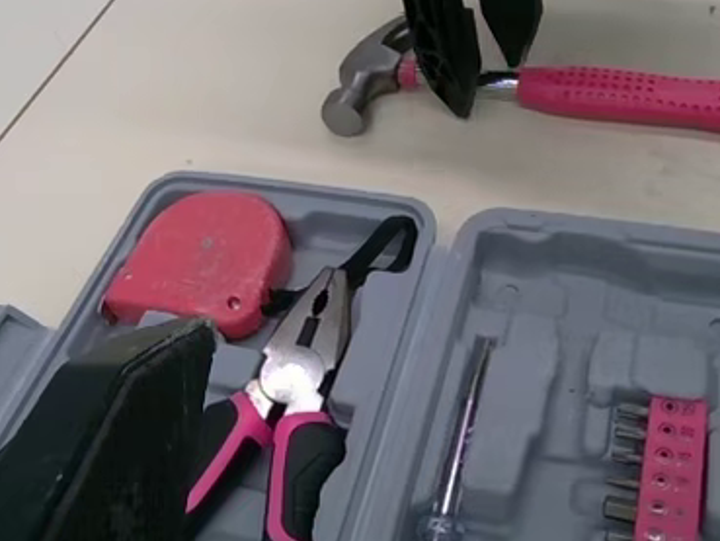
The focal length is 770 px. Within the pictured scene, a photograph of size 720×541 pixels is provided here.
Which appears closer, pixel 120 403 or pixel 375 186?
pixel 120 403

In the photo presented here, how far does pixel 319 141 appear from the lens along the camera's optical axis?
0.339 meters

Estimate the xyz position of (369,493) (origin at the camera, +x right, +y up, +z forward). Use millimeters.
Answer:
(3, -64, 221)

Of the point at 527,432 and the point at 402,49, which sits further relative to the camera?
the point at 402,49

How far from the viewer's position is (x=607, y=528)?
0.685ft

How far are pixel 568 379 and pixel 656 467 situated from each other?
0.126ft

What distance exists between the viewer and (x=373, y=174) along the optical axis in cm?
31.9

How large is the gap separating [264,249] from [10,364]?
0.094 metres

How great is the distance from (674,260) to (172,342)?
205 mm

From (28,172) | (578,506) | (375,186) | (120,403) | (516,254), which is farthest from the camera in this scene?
(28,172)

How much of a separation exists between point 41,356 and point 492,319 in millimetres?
154

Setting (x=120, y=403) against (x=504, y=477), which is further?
(x=504, y=477)

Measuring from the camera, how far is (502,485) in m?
0.218

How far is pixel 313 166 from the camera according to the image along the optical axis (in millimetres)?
329

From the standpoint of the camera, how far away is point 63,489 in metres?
0.063

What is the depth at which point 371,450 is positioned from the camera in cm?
23.0

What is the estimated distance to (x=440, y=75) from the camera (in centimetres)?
31.5

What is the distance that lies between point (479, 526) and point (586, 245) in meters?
0.102

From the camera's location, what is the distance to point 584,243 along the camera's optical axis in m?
0.260

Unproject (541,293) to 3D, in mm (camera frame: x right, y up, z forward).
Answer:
(62, -8, 257)

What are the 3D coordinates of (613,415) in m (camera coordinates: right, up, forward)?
(0.077, -0.044, 0.228)

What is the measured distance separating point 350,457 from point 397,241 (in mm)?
88

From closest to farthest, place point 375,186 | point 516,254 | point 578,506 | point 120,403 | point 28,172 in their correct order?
point 120,403 → point 578,506 → point 516,254 → point 375,186 → point 28,172
